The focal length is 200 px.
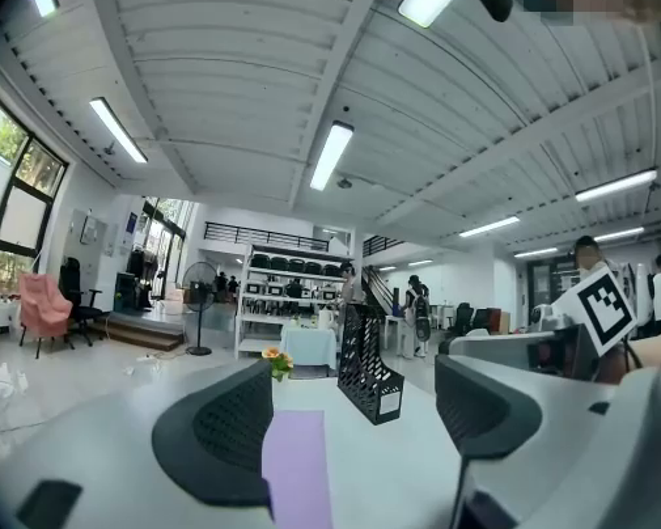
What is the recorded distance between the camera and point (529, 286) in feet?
12.206

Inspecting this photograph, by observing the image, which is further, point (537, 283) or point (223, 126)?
point (537, 283)

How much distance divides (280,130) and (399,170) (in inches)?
64.49

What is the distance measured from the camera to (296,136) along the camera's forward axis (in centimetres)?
210.9

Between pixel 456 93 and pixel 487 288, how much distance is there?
14.049ft

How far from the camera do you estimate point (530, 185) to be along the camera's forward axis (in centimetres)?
194.7

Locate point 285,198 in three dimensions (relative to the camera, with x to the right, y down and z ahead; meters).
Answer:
(-0.872, -1.270, 3.713)

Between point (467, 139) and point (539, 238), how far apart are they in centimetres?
407.3

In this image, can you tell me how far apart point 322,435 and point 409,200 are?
137.21 inches

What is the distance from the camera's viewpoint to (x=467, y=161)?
1.965 m

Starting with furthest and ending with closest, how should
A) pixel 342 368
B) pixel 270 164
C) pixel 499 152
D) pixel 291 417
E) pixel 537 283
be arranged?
pixel 537 283, pixel 270 164, pixel 499 152, pixel 342 368, pixel 291 417

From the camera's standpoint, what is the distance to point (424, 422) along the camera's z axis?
40.7 centimetres

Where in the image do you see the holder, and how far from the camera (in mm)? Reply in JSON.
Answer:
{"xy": [371, 364], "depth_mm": 610}

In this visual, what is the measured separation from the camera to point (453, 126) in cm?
155.8

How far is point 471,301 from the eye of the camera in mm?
4131

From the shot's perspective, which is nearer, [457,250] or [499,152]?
[499,152]

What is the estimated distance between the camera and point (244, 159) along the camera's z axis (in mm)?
2583

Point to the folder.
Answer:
(299,475)

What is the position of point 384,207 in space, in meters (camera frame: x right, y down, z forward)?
(1.027, -1.120, 3.656)
